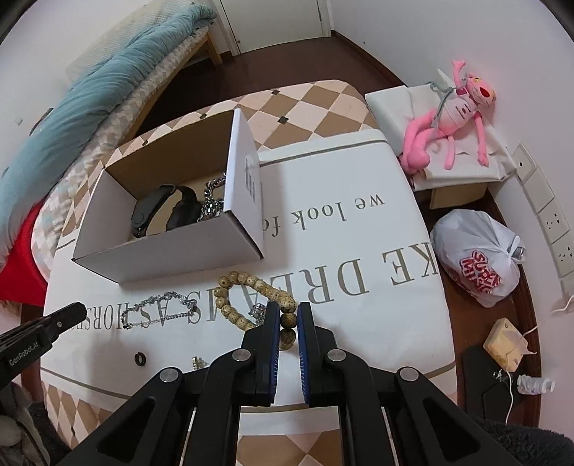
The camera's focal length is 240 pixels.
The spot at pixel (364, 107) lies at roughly 0.268 metres from the camera.
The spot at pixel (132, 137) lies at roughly 0.622 metres from the camera.
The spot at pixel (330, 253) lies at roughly 0.184 metres from the camera.
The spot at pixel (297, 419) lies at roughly 0.128 metres from the camera.
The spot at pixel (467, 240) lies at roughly 0.458 metres from the camera.
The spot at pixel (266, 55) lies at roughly 1.572 metres from the camera.
